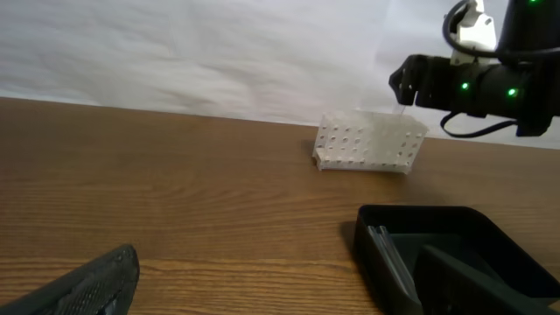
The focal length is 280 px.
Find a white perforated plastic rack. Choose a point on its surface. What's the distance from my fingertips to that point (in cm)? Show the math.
Where the fingertips would meet: at (274, 263), depth ≈ 9.6 cm
White perforated plastic rack: at (368, 141), depth ≈ 48.6 cm
Forward = object depth − fingertip depth = 48.6 − 9.6 = 39.0 cm
Right of the fingertips ≈ 16.3 cm
Down from the fingertips ≈ -6.5 cm
Distance = √(forward² + right² + down²) = √(39.0² + 16.3² + (-6.5)²) = 42.8 cm
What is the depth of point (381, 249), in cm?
29.8
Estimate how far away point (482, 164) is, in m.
0.621
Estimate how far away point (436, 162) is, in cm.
59.6
